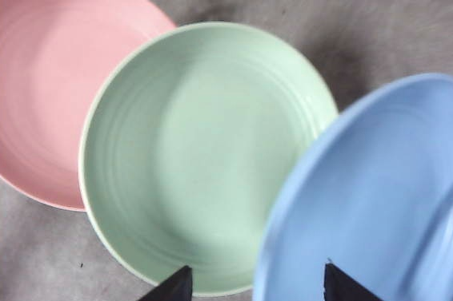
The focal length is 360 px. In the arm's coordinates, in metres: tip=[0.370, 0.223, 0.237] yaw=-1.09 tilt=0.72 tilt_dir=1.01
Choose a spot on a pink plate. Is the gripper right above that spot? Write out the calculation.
Pink plate: pixel (42, 96)
Going straight down, the gripper lands at: (274, 277)
Offset right in the image ≈ -0.237 m
Offset up in the image ≈ 0.151 m
Image right, in the arm's axes = (cos(yaw), sin(yaw)) = (cos(-1.09), sin(-1.09)) = (0.462, -0.887)
Image up, in the arm's axes = (-sin(yaw), cos(yaw)) = (0.887, 0.462)
Move = offset right × image right + offset up × image up = -0.237 × (0.462, -0.887) + 0.151 × (0.887, 0.462) = (0.024, 0.280) m
Target = tip + move = (0.370, 0.223) + (0.024, 0.280) = (0.394, 0.503) m
Distance to move = √(0.024² + 0.280²) = 0.281 m
Lined up (within 0.02 m)? 0.281 ≥ 0.02, so no
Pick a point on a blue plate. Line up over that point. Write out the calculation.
Blue plate: pixel (378, 216)
Going straight down, the gripper lands at: (274, 277)
Offset right in the image ≈ 0.031 m
Offset up in the image ≈ 0.036 m
Image right, in the arm's axes = (cos(yaw), sin(yaw)) = (cos(-1.09), sin(-1.09)) = (0.462, -0.887)
Image up, in the arm's axes = (-sin(yaw), cos(yaw)) = (0.887, 0.462)
Move = offset right × image right + offset up × image up = 0.031 × (0.462, -0.887) + 0.036 × (0.887, 0.462) = (0.046, -0.011) m
Target = tip + move = (0.370, 0.223) + (0.046, -0.011) = (0.416, 0.212) m
Distance to move = √(0.046² + (-0.011)²) = 0.047 m
Lined up before moving (within 0.02 m)? 0.047 ≥ 0.02, so no
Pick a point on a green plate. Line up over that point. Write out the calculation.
Green plate: pixel (202, 152)
Going straight down, the gripper lands at: (274, 277)
Offset right in the image ≈ -0.092 m
Offset up in the image ≈ 0.091 m
Image right, in the arm's axes = (cos(yaw), sin(yaw)) = (cos(-1.09), sin(-1.09)) = (0.462, -0.887)
Image up, in the arm's axes = (-sin(yaw), cos(yaw)) = (0.887, 0.462)
Move = offset right × image right + offset up × image up = -0.092 × (0.462, -0.887) + 0.091 × (0.887, 0.462) = (0.038, 0.124) m
Target = tip + move = (0.370, 0.223) + (0.038, 0.124) = (0.408, 0.347) m
Distance to move = √(0.038² + 0.124²) = 0.130 m
Lined up before moving (within 0.02 m)? 0.130 ≥ 0.02, so no
